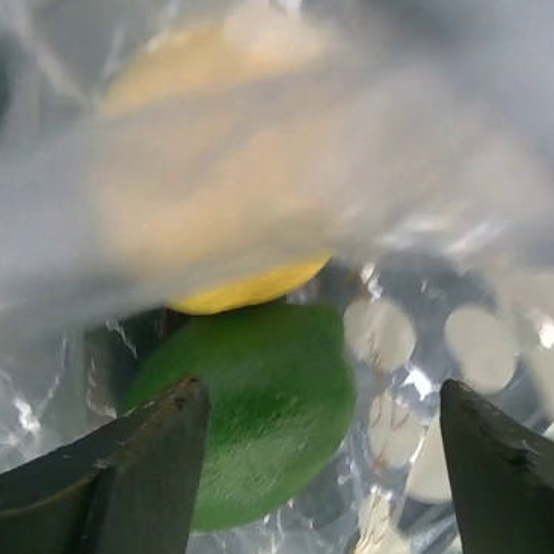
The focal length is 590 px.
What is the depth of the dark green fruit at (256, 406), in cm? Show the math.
Physical size ≈ 6.7 cm
Edges: (197, 316), (307, 484)
Size in pixels = sqrt((307 - 197)^2 + (484 - 316)^2) = 201 px
Depth = focal length * physical size / size in pixels = 590 * 6.7 / 201 = 19.7 cm
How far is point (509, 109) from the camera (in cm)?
23.9
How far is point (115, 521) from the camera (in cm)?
8.3
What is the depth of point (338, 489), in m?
0.26
